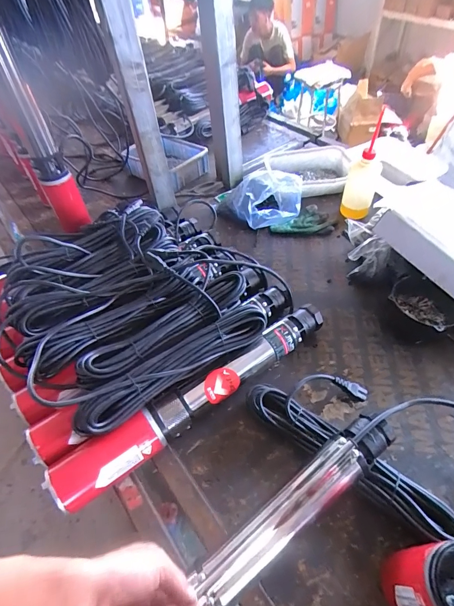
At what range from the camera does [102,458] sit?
51.4 centimetres

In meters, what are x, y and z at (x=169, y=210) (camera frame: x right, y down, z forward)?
(-0.153, -0.247, 0.911)

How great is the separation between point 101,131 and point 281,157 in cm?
74.1

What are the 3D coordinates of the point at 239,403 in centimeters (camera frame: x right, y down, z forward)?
(2.3, 18.3, 62.1)

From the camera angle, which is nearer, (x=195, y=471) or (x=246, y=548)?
(x=246, y=548)

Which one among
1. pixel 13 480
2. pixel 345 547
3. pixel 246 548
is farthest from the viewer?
pixel 13 480

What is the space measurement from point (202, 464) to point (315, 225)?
65.9cm

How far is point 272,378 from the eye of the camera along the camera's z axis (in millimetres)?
653

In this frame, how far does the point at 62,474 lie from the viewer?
1.617 feet

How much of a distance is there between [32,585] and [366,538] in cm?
41.2

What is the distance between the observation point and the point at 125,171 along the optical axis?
1.177 m

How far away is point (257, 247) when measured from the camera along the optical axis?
0.881 meters

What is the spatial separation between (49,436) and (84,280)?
0.969ft

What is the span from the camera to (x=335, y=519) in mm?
498

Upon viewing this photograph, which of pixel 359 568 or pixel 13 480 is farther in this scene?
pixel 13 480

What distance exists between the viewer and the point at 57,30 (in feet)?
2.853

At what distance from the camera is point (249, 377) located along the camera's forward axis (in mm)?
628

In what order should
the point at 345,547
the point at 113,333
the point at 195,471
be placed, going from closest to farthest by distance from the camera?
the point at 345,547 < the point at 195,471 < the point at 113,333

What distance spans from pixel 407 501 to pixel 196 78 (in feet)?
5.370

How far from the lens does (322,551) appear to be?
1.547 feet

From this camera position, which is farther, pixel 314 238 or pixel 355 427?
pixel 314 238

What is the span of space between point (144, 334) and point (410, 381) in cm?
48.9

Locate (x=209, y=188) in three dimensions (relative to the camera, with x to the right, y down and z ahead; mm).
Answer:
(-58, -370, 1106)
